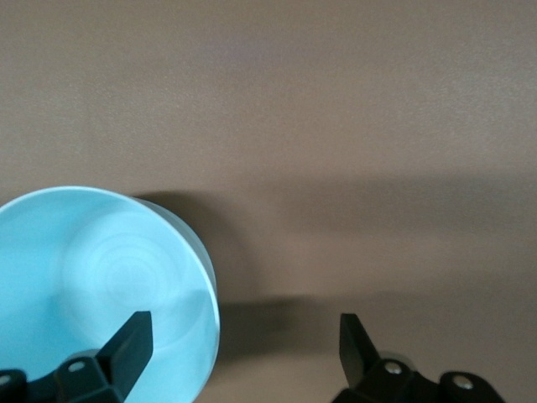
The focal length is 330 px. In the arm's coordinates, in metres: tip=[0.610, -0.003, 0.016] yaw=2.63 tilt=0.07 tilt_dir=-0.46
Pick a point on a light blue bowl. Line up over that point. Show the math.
Light blue bowl: at (90, 256)
Where the gripper would land: (253, 305)
Error right in the image ≈ -0.090 m
Error up in the image ≈ 0.029 m
Image right, in the arm's axes = (cos(yaw), sin(yaw)) = (cos(2.63), sin(2.63)) = (-0.872, 0.490)
Image up, in the arm's axes = (-sin(yaw), cos(yaw)) = (-0.490, -0.872)
Move = error right × image right + error up × image up = -0.090 × (-0.872, 0.490) + 0.029 × (-0.490, -0.872) = (0.064, -0.069) m
Goal = tip + move = (0.610, -0.003) + (0.064, -0.069) = (0.674, -0.072) m
Distance to move = √(0.064² + (-0.069)²) = 0.094 m
Lined up before moving (within 0.02 m)? 0.094 ≥ 0.02, so no
